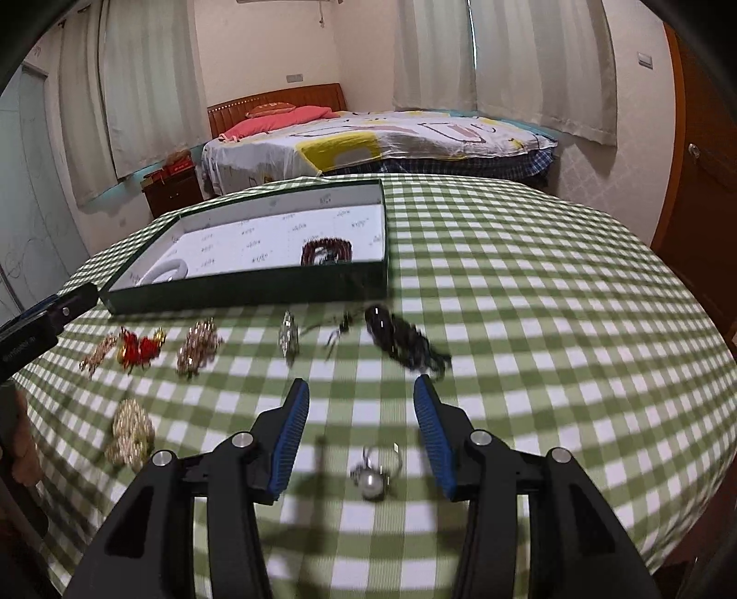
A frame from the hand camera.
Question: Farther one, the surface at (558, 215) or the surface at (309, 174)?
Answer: The surface at (309, 174)

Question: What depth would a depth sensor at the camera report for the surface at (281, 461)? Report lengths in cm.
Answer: Approx. 7 cm

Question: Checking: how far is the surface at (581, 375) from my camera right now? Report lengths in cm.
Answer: Approx. 14 cm

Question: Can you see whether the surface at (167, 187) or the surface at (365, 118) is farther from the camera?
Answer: The surface at (167, 187)

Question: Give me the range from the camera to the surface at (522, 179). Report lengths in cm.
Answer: Approx. 106 cm

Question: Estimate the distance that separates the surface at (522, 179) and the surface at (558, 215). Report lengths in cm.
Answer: Approx. 101 cm

